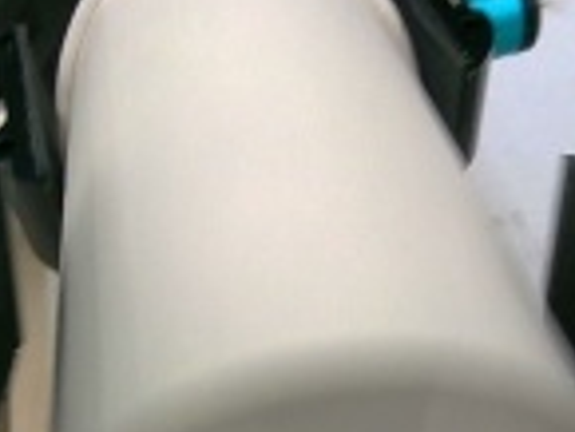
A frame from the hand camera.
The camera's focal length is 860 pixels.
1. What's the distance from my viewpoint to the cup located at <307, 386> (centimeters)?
7.2 centimeters.
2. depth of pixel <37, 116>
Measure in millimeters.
134 millimeters.
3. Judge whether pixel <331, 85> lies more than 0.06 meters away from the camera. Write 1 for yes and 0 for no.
1
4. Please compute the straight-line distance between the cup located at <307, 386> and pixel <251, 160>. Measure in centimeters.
3.1 centimeters.
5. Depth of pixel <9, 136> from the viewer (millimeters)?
134 millimeters.
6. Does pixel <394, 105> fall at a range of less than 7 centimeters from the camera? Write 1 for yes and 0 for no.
0
